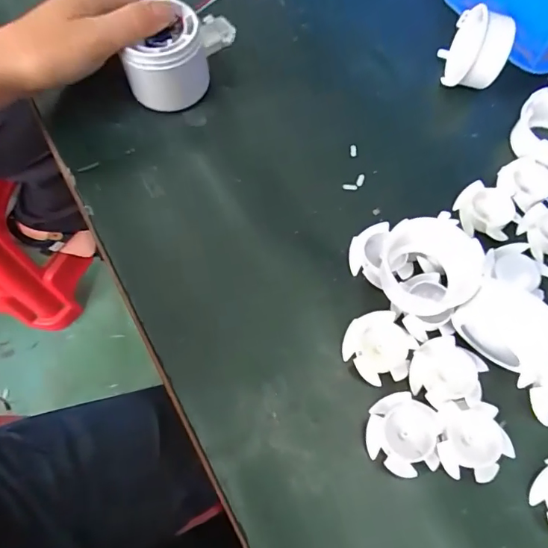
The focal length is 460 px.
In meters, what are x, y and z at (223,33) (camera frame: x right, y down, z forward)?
(-0.036, -0.174, 0.332)

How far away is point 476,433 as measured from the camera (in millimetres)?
249

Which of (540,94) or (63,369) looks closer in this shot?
(540,94)

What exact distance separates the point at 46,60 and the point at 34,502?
1.153 feet

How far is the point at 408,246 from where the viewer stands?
0.925 feet

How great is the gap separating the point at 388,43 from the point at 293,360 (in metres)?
0.28

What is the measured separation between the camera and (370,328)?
0.883 ft

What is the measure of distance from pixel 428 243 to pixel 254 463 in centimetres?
16.2

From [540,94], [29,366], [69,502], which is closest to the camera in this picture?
[540,94]

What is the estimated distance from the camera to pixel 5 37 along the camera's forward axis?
27.3 centimetres

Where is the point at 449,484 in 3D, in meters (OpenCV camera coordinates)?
(0.092, 0.111, 0.243)

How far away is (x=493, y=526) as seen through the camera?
237 mm

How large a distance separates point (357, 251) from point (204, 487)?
11.74 inches

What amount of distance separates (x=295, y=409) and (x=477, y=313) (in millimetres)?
115

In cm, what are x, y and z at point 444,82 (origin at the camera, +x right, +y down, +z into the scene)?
(13.2, -14.8, 35.6)

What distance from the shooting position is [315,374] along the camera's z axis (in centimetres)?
26.8

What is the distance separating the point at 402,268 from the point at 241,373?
0.12 m

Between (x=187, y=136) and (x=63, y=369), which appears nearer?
(x=187, y=136)

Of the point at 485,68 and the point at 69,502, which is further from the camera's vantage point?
the point at 69,502

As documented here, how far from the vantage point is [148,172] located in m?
0.32

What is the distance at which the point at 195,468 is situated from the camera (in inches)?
17.80

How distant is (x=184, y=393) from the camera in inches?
10.35

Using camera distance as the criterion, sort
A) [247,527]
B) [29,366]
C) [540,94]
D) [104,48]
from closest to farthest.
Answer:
[247,527]
[104,48]
[540,94]
[29,366]
